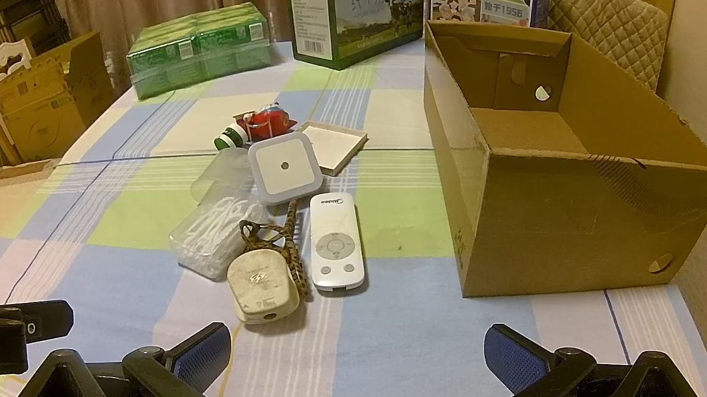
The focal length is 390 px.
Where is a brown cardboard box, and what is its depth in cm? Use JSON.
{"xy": [589, 186], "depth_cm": 21.3}
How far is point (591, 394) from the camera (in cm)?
7.6
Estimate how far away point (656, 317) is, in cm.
25.8
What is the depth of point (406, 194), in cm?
39.1
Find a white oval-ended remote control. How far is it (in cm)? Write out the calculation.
Pixel: (336, 241)
Opposite edges: (311, 243), (360, 239)
Size in the image = √((360 − 311)² + (243 − 239)²) = 49 px
Actual size ≈ 4.1 cm
Depth = focal length × actual size / size in the image = 390 × 4.1 / 49 = 32.6 cm
